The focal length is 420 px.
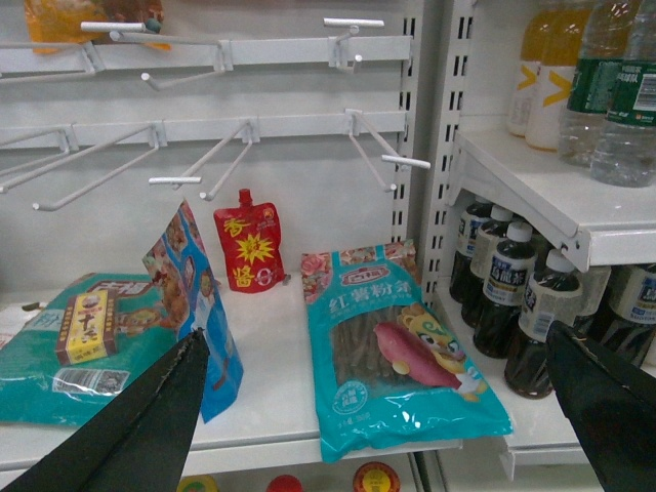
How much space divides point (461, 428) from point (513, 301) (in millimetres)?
215

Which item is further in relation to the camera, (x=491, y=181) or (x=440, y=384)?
(x=491, y=181)

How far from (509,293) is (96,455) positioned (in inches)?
22.49

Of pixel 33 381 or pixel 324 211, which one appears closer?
pixel 33 381

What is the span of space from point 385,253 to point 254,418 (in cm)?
36.5

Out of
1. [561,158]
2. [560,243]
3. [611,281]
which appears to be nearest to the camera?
[560,243]

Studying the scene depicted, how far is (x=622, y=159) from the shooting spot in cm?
41.1

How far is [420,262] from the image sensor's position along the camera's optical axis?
0.795m

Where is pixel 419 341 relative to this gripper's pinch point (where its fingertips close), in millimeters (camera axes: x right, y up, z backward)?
(97, -84, -417)

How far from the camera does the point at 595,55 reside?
0.431 meters

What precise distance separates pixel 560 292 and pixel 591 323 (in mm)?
140

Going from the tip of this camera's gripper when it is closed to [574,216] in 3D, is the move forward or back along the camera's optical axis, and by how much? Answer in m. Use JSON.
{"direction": "forward", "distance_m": 0.258}

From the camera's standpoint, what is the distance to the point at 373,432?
424 millimetres

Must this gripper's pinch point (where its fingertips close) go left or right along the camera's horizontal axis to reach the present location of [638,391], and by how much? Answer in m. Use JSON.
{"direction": "right", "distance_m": 0.047}

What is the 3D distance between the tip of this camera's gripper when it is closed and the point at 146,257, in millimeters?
309

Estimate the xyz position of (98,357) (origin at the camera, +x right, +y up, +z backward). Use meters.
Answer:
(-0.275, -0.117, -0.478)

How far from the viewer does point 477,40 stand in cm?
58.8

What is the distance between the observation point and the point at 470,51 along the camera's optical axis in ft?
1.951

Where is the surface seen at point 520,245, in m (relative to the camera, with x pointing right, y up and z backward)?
(0.247, 0.015, -0.549)

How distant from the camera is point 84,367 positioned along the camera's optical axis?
1.530 feet

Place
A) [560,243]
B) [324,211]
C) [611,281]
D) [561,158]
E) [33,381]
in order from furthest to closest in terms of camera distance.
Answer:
1. [324,211]
2. [611,281]
3. [561,158]
4. [33,381]
5. [560,243]

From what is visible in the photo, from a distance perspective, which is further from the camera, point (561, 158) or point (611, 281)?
point (611, 281)

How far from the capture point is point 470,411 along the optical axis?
0.434m

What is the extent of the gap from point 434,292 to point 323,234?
0.255 metres

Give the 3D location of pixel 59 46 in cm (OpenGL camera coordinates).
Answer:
(-32.8, 25.1, -48.9)

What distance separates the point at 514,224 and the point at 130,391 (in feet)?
1.823

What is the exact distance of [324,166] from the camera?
0.660 m
